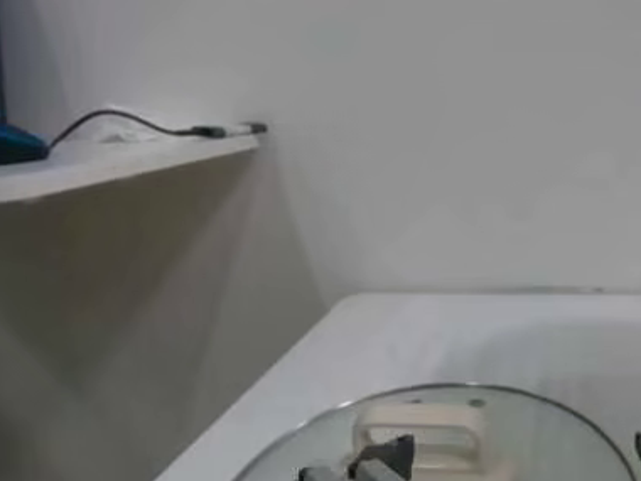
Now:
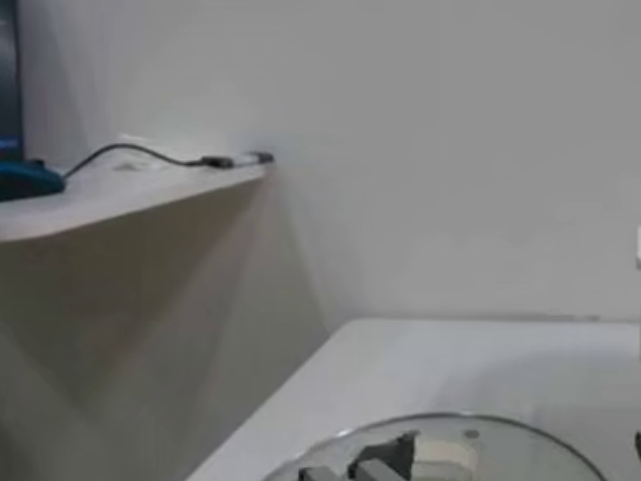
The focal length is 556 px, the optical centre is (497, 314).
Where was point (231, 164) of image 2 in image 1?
[224, 134]
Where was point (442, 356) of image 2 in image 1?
[444, 329]
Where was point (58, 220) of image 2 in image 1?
[40, 184]
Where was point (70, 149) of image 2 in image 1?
[54, 123]
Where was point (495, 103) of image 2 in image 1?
[494, 67]
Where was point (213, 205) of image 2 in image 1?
[205, 178]
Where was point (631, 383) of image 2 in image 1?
[639, 352]
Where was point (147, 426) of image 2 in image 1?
[143, 407]
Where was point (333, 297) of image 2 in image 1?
[330, 272]
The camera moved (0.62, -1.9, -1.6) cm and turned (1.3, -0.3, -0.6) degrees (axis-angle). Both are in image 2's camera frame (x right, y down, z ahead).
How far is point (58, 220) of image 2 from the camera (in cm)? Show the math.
Same point in image 1: (40, 184)
Lens distortion: too large to triangulate
Depth by eye ≈ 44.3 cm
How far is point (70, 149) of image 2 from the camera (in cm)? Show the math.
Same point in image 1: (54, 123)
Lens distortion: too large to triangulate
Depth by eye ≈ 75.2 cm
